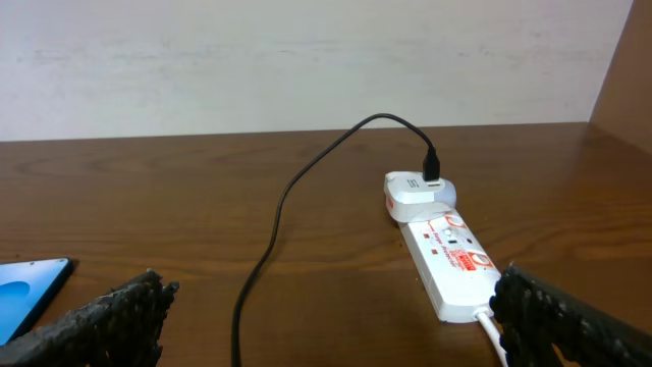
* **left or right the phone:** Left.
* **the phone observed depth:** 31 centimetres.
